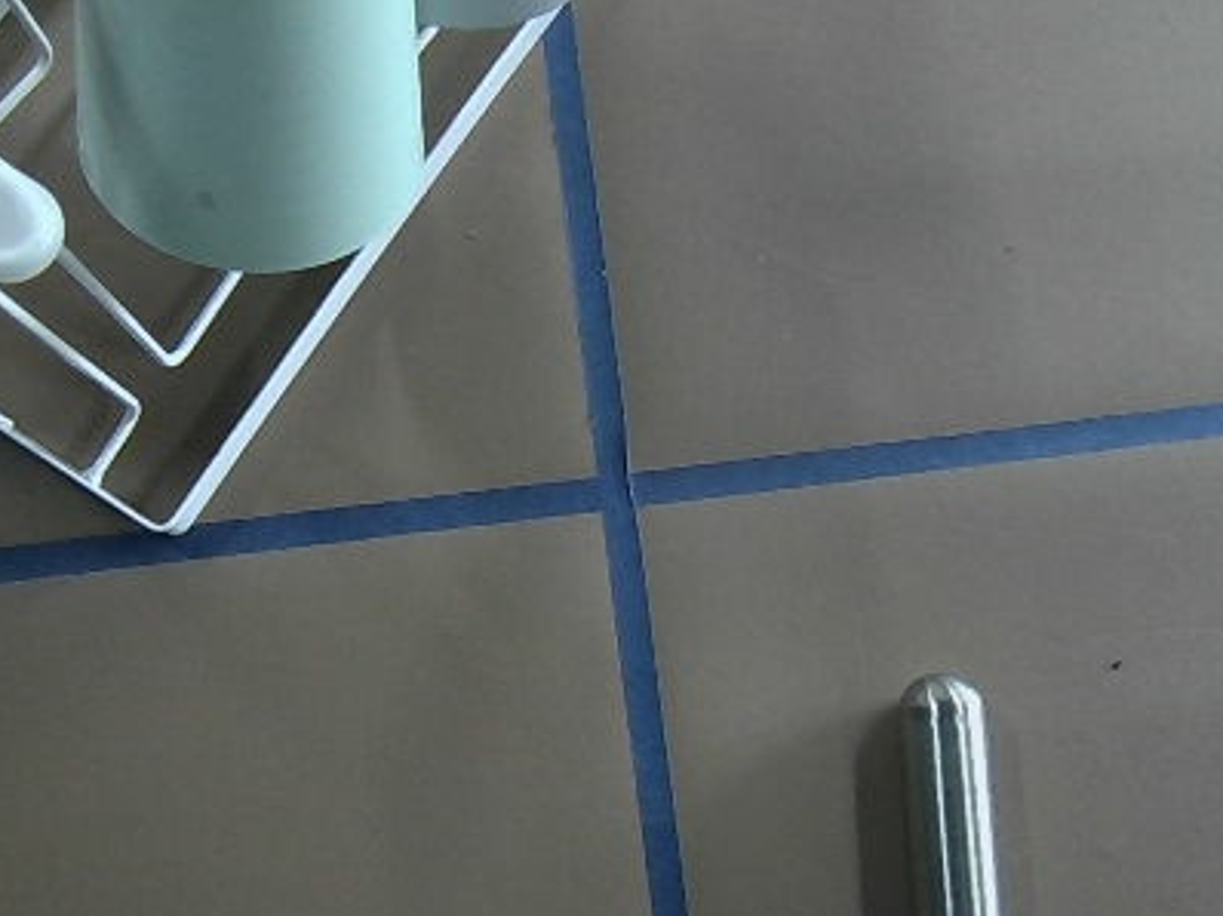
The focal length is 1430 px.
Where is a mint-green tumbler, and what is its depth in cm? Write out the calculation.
Location: (247, 115)
Opposite edges: (78, 49), (416, 49)
Size in pixels = 416 - 78 = 338 px
Physical size ~ 6.6 cm
Depth = focal length * physical size / size in pixels = 1430 * 6.6 / 338 = 27.9 cm
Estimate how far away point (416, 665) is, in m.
0.397
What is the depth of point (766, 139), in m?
0.416
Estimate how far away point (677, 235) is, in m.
0.412
